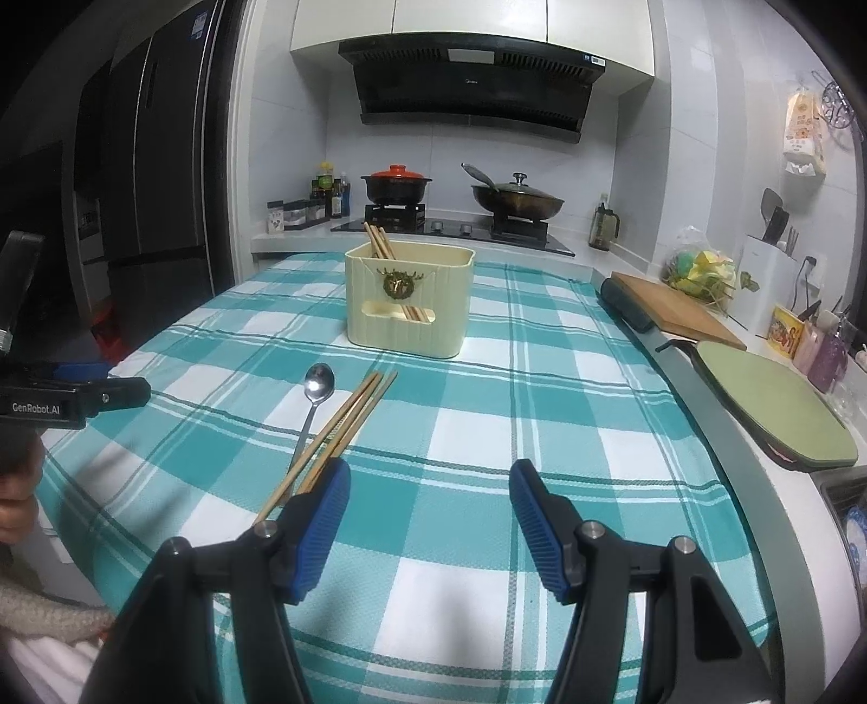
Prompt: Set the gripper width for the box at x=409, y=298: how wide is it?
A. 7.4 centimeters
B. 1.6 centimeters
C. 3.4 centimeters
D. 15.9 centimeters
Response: D

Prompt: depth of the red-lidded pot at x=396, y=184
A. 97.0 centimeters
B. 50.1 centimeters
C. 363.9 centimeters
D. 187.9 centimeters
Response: A

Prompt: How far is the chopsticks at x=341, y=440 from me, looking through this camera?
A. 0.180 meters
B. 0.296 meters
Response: B

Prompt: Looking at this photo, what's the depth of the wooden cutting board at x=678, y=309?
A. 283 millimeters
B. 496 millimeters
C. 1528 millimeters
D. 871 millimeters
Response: B

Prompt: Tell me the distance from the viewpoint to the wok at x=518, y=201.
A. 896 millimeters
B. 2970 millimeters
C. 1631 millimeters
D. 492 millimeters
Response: A

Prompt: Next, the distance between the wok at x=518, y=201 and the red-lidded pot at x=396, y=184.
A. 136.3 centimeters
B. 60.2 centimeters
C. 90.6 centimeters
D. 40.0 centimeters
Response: D

